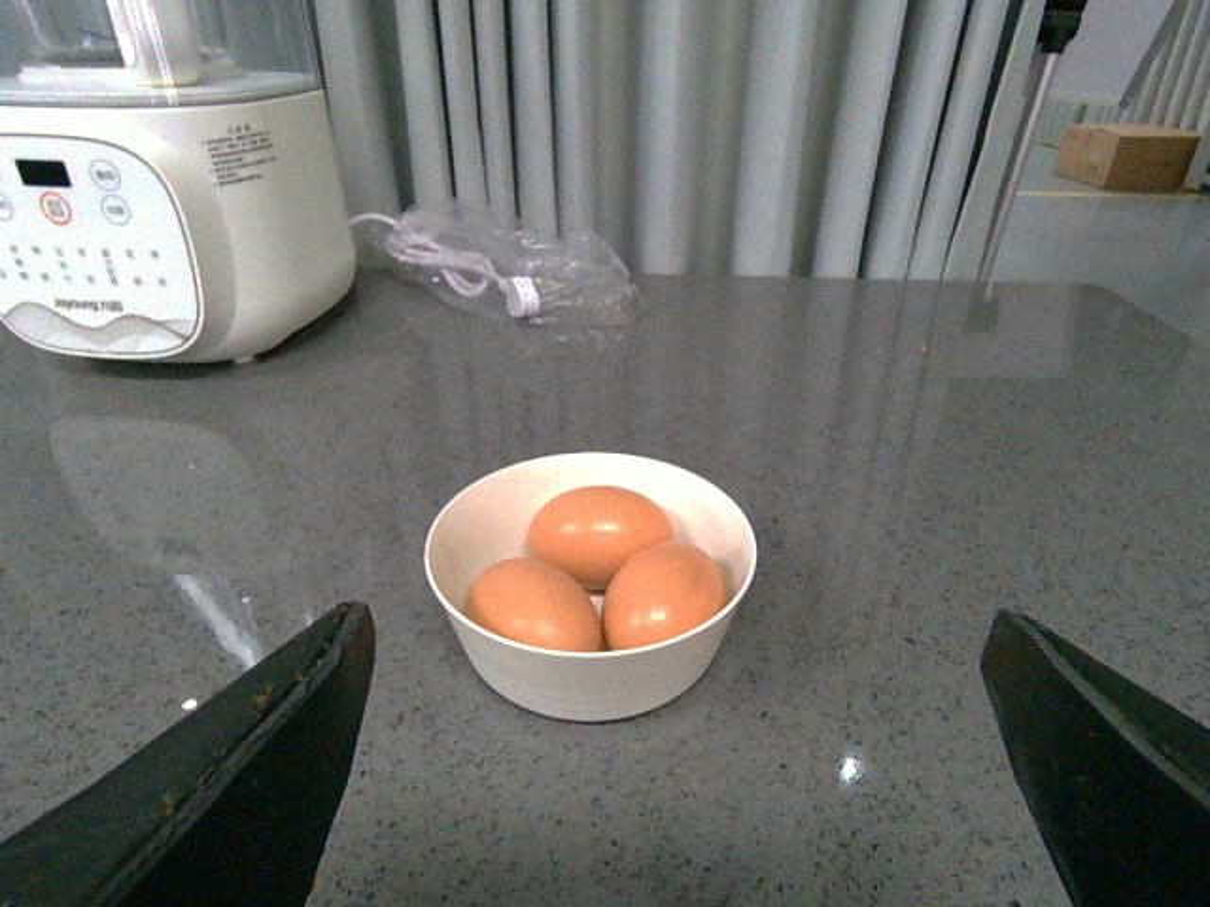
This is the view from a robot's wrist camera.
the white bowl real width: 0.12 m.
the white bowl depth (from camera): 0.30 m.
